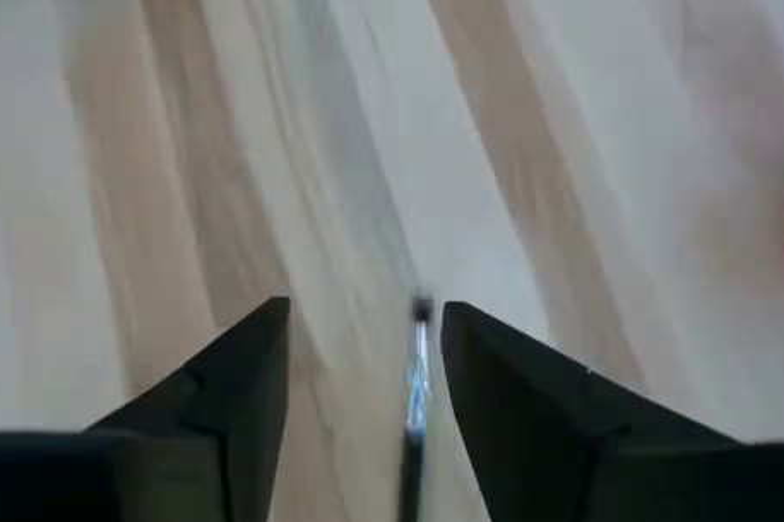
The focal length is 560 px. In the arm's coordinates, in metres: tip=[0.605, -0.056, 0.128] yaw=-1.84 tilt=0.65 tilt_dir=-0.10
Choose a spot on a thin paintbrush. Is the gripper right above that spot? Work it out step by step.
Thin paintbrush: at (416, 365)
Going straight down, the gripper lands at: (380, 354)
Gap right in the image ≈ 0.014 m
Gap up in the image ≈ -0.005 m
Image right, in the arm's axes = (cos(yaw), sin(yaw)) = (cos(-1.84), sin(-1.84)) = (-0.266, -0.964)
Image up, in the arm's axes = (-sin(yaw), cos(yaw)) = (0.964, -0.266)
Move = gap right · image right + gap up · image up = 0.014 · (-0.266, -0.964) + (-0.005) · (0.964, -0.266) = (-0.009, -0.012) m
Goal = tip + move = (0.605, -0.056) + (-0.009, -0.012) = (0.596, -0.068) m
Distance to move = √((-0.009)² + (-0.012)²) = 0.015 m
Lined up (within 0.02 m)? 0.015 < 0.02, so yes
